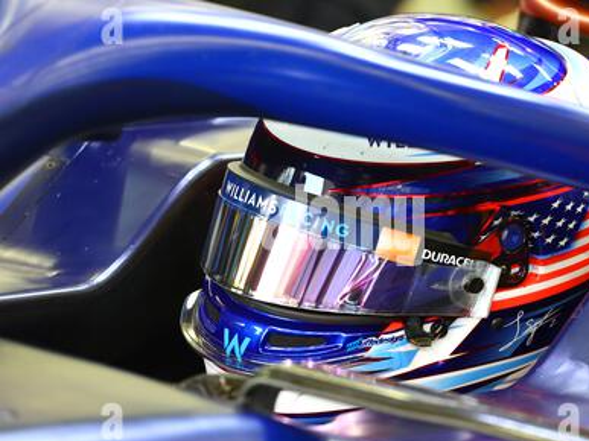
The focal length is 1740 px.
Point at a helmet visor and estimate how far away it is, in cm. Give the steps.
Pixel: (338, 257)
Edges: (213, 227), (490, 294)
Size in the image = √((490 − 213)² + (294 − 227)²) = 285 px
Physical size ≈ 18.7 cm
Depth = focal length × physical size ÷ size in the image = 1740 × 18.7 ÷ 285 = 114.2 cm
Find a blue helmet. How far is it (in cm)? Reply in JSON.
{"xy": [405, 234], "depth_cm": 112.8}
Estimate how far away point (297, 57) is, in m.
0.858
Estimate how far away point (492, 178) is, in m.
1.142
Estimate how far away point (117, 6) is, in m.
0.881
